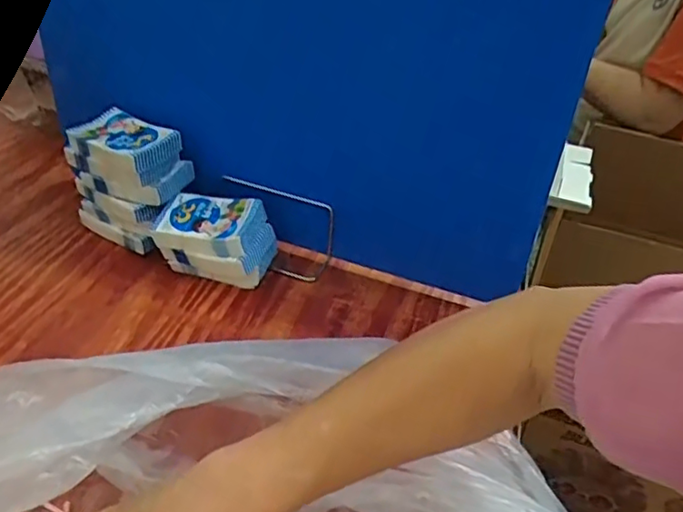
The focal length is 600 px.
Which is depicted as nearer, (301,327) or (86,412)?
(86,412)

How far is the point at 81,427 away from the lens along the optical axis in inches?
13.64

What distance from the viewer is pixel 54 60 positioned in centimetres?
69.8

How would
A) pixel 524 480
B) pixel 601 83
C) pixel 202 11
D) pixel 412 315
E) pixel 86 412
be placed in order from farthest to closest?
pixel 601 83, pixel 412 315, pixel 202 11, pixel 524 480, pixel 86 412

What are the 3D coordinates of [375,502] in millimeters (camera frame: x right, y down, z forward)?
(24, 176, 428)

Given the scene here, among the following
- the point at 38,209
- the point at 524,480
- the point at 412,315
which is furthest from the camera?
the point at 38,209

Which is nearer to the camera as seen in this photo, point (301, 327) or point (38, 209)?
point (301, 327)

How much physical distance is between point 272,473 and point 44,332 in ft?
1.217

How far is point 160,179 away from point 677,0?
31.53 inches

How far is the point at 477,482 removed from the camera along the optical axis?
0.420 meters

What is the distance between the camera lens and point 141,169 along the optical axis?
2.100 ft

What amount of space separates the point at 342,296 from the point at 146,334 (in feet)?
0.689

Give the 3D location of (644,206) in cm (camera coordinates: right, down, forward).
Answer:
(47.9, -7.8, 94.7)

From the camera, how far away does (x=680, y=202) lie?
0.945 metres

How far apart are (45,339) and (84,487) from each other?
191 millimetres

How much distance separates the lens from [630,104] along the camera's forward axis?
1.026m

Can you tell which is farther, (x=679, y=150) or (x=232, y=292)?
(x=679, y=150)

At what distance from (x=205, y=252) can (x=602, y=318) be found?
44.0 cm

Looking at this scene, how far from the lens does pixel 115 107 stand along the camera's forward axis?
69.4cm

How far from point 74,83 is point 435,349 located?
566 millimetres

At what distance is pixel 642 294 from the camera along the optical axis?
29.6cm

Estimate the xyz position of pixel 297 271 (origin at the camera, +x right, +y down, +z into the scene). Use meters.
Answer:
(-0.051, 0.018, 0.695)

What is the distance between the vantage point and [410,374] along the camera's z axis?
0.352 meters
